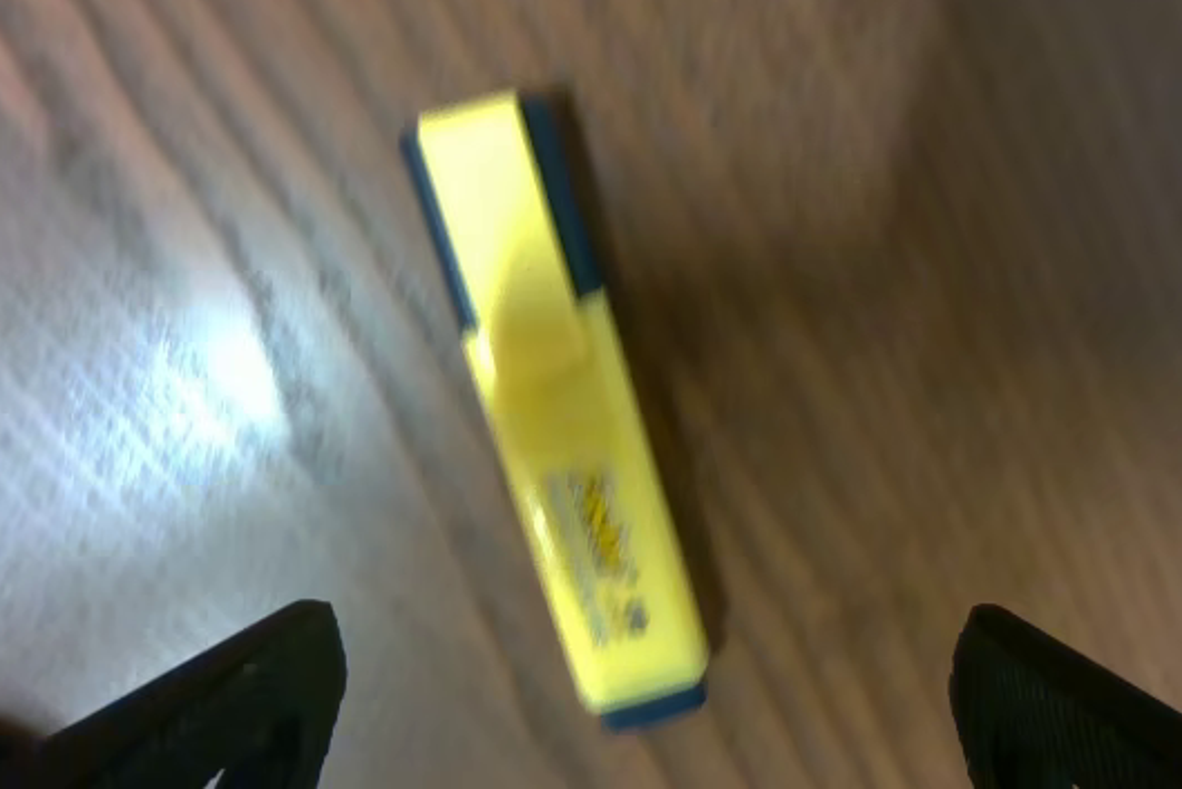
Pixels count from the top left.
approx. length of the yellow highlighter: 0.115 metres.
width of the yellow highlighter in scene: 0.024 metres.
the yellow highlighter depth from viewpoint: 0.110 metres.
